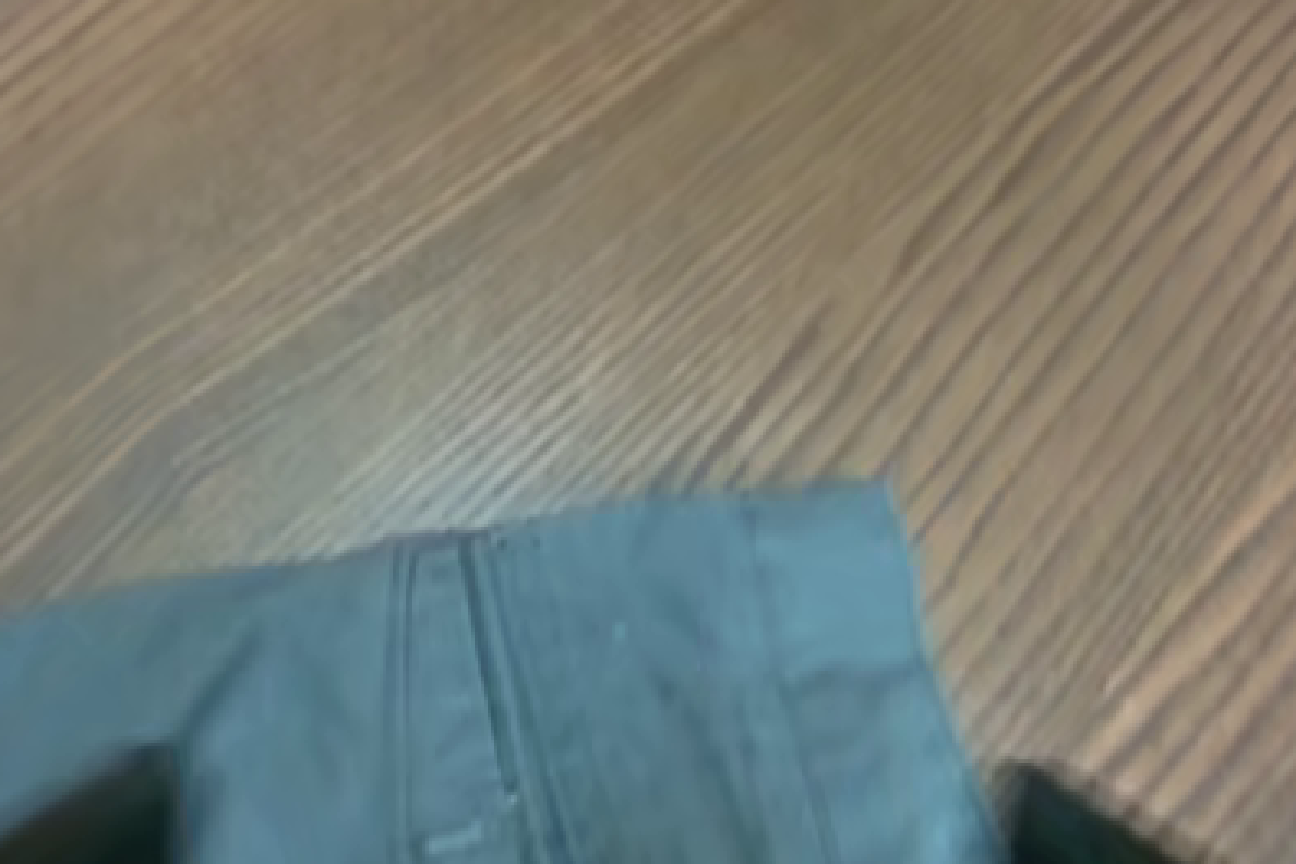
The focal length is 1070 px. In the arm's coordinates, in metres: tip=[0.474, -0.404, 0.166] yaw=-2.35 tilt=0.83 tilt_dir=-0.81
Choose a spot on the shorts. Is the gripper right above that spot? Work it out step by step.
Shorts: at (594, 718)
Spot straight below the gripper: (566, 825)
Gap right in the image ~ 0.006 m
Gap up in the image ~ 0.024 m
Image right, in the arm's axes = (cos(yaw), sin(yaw)) = (cos(-2.35), sin(-2.35)) = (-0.703, -0.711)
Image up, in the arm's axes = (-sin(yaw), cos(yaw)) = (0.711, -0.703)
Move = gap right * image right + gap up * image up = 0.006 * (-0.703, -0.711) + 0.024 * (0.711, -0.703) = (0.013, -0.021) m
Goal = tip + move = (0.474, -0.404) + (0.013, -0.021) = (0.487, -0.425) m
Distance to move = sqrt(0.013**2 + (-0.021)**2) = 0.025 m
Lined up (within 0.02 m)? 0.025 >= 0.02, so no
